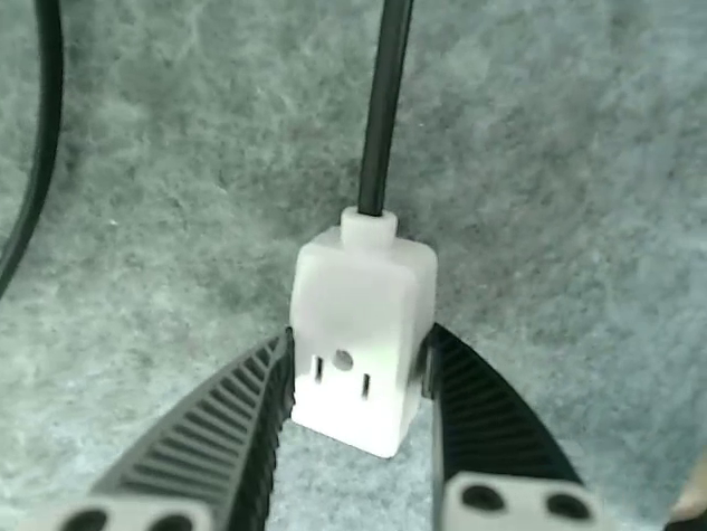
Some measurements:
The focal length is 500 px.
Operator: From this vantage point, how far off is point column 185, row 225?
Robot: 11.5 cm
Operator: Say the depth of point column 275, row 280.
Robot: 12.3 cm
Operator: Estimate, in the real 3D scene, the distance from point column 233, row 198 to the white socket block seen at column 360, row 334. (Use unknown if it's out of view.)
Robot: 4.2 cm
